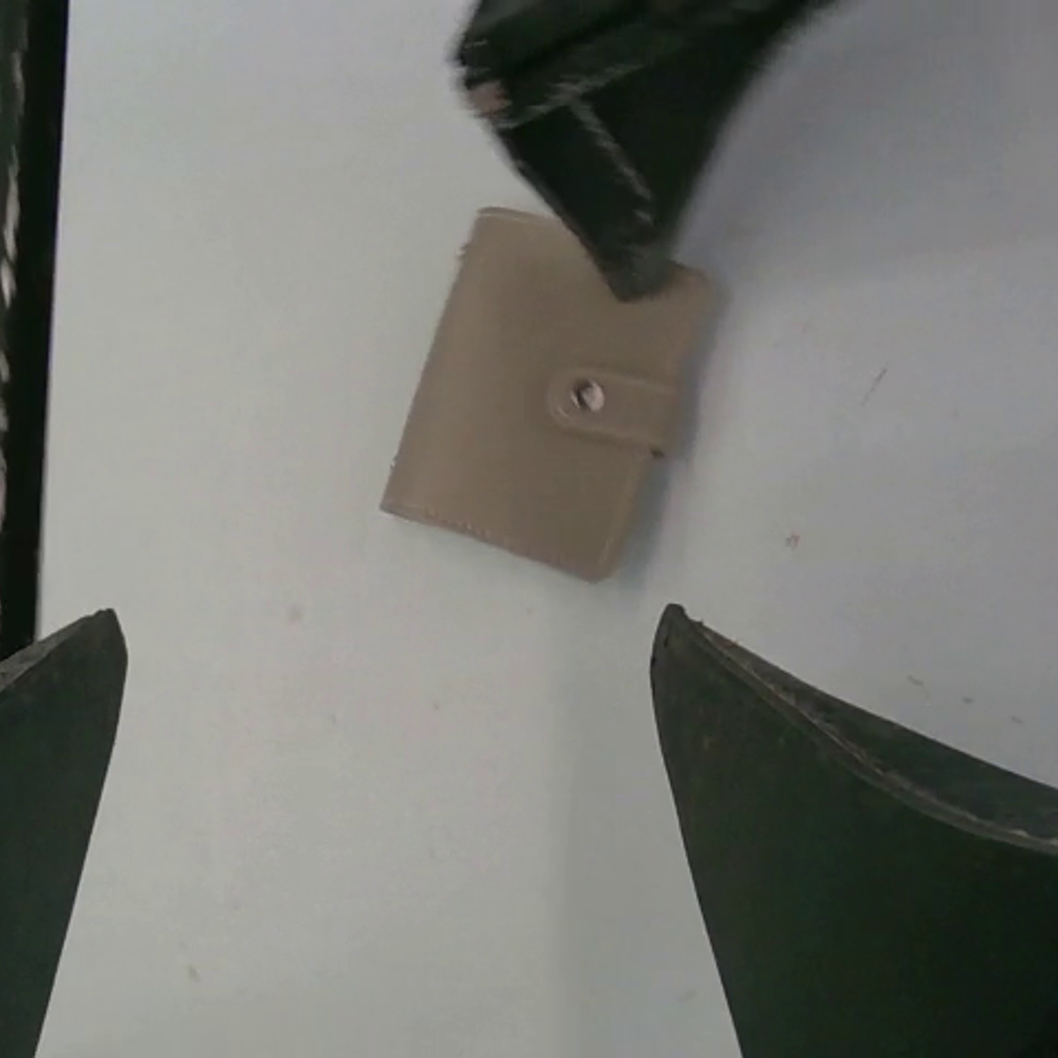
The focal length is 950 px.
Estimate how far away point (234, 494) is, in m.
0.320
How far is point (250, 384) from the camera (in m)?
0.325
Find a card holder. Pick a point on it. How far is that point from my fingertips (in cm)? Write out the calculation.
Where the fingertips would meet: pixel (383, 637), depth ≈ 14.9 cm
Card holder: pixel (552, 386), depth ≈ 30.7 cm
Forward = object depth − fingertip depth = 30.7 − 14.9 = 15.8 cm
Right of the fingertips ≈ 5.2 cm
Down from the fingertips ≈ -6.3 cm
Distance = √(forward² + right² + down²) = √(15.8² + 5.2² + (-6.3)²) = 17.8 cm
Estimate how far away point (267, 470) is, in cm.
32.1
